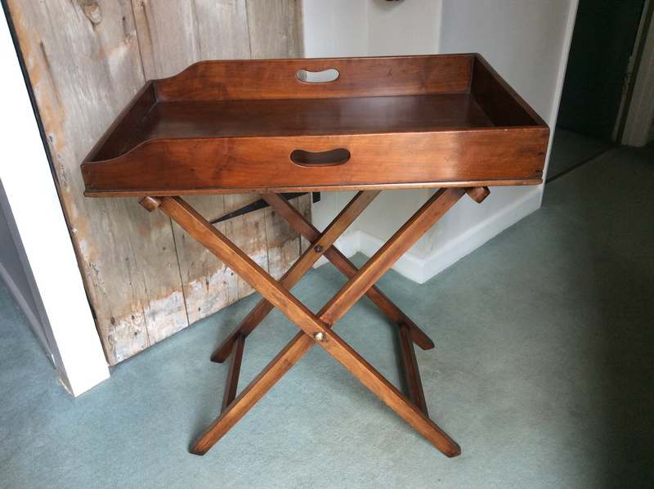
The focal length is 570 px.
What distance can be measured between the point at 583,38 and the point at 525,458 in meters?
2.90

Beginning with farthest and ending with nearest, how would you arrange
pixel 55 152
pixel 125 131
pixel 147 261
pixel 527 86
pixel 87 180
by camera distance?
pixel 527 86
pixel 147 261
pixel 55 152
pixel 125 131
pixel 87 180

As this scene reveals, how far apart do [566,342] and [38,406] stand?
1673 mm

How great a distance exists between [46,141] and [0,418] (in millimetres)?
820

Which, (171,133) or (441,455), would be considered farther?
(441,455)

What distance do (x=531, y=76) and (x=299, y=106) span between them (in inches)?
52.8

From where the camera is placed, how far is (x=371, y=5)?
1.95 meters

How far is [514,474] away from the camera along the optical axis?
1419mm

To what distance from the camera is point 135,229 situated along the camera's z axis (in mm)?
1711

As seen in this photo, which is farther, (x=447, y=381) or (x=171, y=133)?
(x=447, y=381)

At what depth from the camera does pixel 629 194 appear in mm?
2885

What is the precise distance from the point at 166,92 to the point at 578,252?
5.96 feet

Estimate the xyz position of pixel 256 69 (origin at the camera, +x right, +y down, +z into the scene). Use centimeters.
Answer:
(-18, -44, 143)

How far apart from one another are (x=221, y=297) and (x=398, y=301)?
2.14ft

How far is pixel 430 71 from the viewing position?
144 cm

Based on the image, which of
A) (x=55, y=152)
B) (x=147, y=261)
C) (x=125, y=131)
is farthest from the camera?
(x=147, y=261)

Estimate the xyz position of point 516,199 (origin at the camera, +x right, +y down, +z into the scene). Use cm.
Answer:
(87, -20, 259)

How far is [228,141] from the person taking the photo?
3.35ft

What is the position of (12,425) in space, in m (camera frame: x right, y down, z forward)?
(-0.89, 0.51, 1.61)

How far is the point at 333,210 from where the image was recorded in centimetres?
226

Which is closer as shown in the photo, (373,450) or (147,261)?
(373,450)

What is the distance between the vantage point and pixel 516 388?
169 cm

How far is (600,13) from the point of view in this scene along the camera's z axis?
332 centimetres
